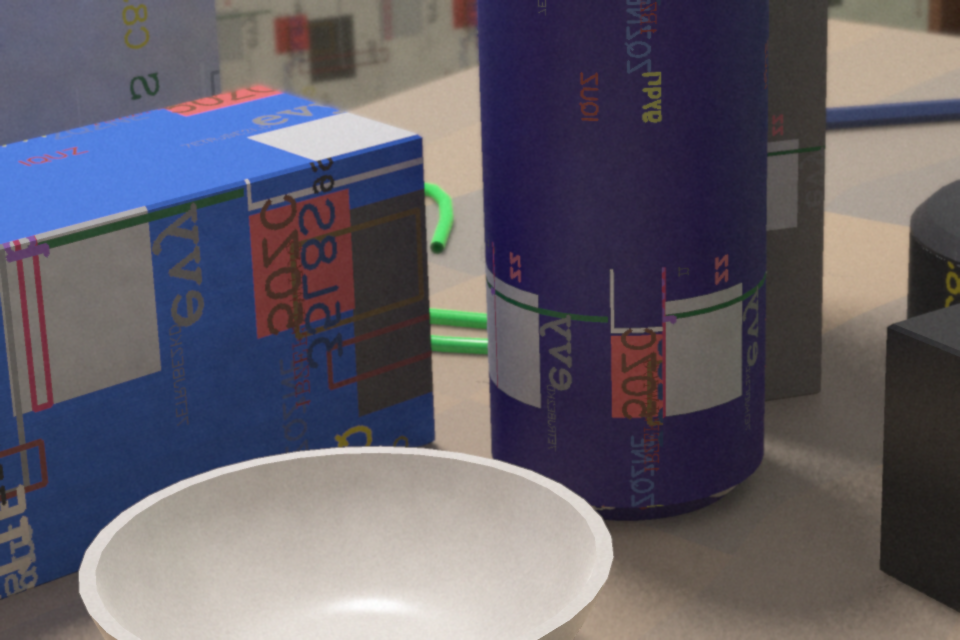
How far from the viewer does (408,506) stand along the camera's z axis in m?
0.48

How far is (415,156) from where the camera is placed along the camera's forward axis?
533 millimetres

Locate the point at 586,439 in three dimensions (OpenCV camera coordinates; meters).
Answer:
(0.022, 0.025, 0.505)

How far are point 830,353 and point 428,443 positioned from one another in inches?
4.40

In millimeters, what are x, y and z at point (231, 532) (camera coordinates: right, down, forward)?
(-49, 42, 474)

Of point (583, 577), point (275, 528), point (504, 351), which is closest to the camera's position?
point (583, 577)

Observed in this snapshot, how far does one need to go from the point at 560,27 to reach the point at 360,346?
0.10 meters

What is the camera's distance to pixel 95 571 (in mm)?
437

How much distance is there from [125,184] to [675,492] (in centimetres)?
13.3

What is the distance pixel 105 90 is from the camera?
0.60 metres

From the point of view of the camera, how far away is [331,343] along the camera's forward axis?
1.741 feet

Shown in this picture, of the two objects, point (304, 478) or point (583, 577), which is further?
point (304, 478)

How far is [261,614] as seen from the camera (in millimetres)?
469

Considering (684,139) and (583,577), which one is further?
(684,139)

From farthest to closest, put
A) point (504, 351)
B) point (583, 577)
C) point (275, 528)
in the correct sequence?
point (504, 351)
point (275, 528)
point (583, 577)

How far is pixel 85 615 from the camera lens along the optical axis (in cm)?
48.4

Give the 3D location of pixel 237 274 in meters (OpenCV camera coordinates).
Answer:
(-0.051, -0.010, 0.509)

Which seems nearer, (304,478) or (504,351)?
(304,478)

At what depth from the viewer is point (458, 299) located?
2.131ft

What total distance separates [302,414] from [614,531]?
0.07m

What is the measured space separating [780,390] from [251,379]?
13.4 cm

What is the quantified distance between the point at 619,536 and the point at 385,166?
0.315 feet

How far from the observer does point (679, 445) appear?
0.51 meters
